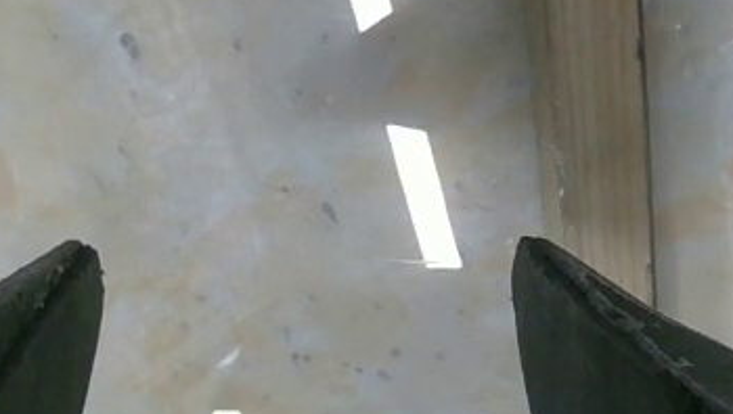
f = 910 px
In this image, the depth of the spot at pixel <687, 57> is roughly 16.3 centimetres.
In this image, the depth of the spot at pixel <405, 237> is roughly 19.5 centimetres.
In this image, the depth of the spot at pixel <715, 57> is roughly 16.1 centimetres.
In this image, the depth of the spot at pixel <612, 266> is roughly 18.4 centimetres.
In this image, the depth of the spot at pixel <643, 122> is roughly 17.0 centimetres.
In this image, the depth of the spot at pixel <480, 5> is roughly 16.9 centimetres.
